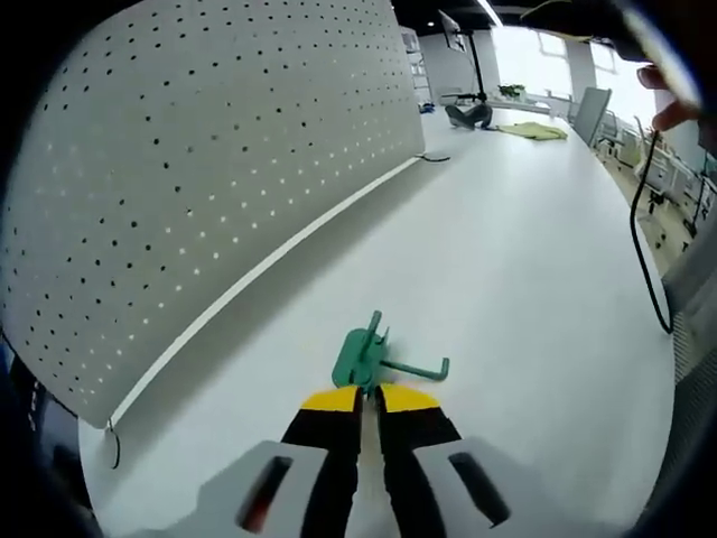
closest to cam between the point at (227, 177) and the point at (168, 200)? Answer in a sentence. Of the point at (227, 177) and the point at (168, 200), the one in front from the camera's view is the point at (168, 200).
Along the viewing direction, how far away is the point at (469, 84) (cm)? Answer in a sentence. The point at (469, 84) lies at roughly 281.9 centimetres from the camera.
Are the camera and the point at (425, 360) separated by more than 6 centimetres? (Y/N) Y.
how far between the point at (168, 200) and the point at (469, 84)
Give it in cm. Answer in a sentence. Measured in 3D, the distance from the point at (168, 200) to the point at (469, 84) is 464.4 centimetres.
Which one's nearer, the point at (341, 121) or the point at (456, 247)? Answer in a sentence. Looking at the point at (341, 121) and the point at (456, 247), the camera sits closer to the point at (456, 247).
